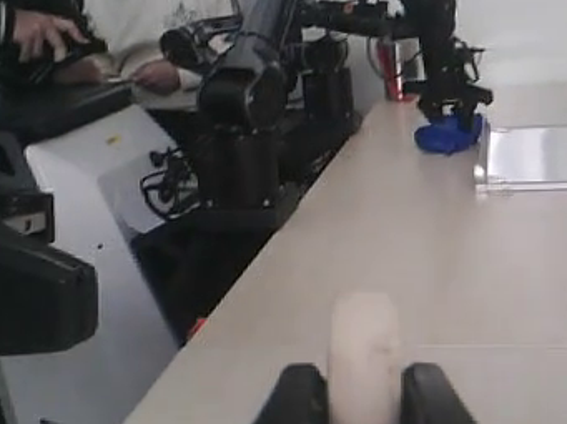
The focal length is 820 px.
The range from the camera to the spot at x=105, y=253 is 47.8 in.
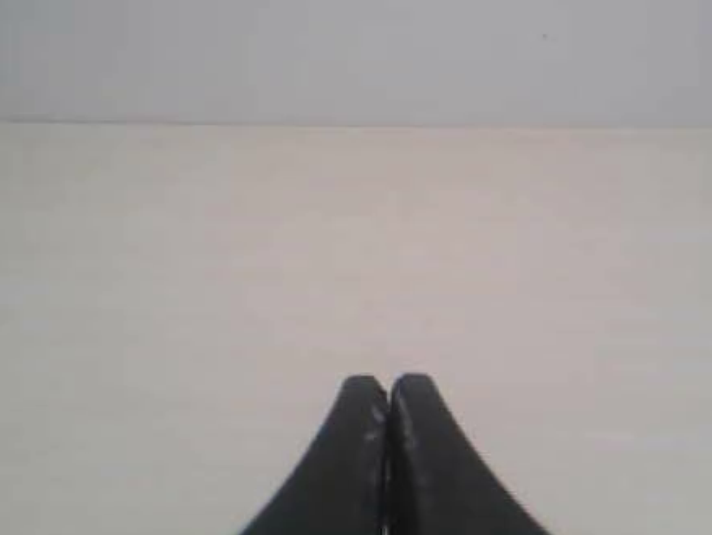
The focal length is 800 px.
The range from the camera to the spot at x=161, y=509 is 13.8 in.
